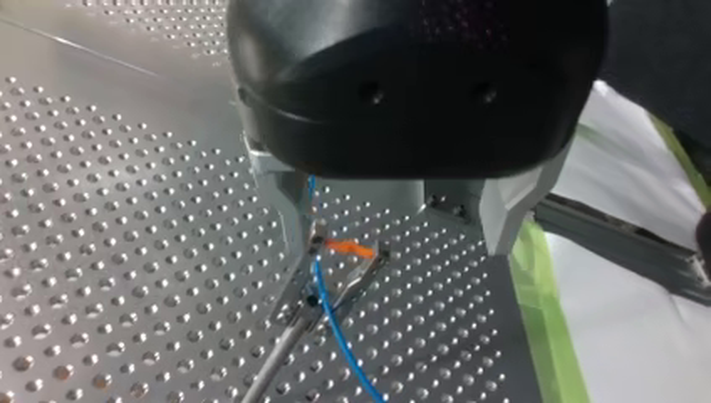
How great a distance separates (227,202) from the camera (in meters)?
0.399

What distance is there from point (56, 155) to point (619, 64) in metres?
0.981

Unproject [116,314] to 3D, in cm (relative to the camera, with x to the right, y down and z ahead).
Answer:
(-14.7, 5.9, 30.8)

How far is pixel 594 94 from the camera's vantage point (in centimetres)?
91.0

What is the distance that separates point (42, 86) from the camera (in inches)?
15.77

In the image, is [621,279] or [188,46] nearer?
[188,46]

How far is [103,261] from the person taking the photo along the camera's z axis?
1.073 feet

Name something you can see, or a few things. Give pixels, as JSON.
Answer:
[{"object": "fork clip", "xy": [322, 289]}]

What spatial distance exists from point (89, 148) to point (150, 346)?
16.7 centimetres

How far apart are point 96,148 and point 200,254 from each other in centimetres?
11.7

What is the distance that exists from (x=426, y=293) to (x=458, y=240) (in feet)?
0.267

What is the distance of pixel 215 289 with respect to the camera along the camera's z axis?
0.345 meters

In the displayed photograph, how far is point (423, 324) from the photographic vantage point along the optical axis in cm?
40.0

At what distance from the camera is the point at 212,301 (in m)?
0.339

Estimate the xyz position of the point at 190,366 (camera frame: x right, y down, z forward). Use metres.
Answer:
(-0.103, 0.090, 0.308)

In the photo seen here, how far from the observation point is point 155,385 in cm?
29.1

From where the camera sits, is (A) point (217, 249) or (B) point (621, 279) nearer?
(A) point (217, 249)

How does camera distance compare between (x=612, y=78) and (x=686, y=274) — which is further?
(x=612, y=78)
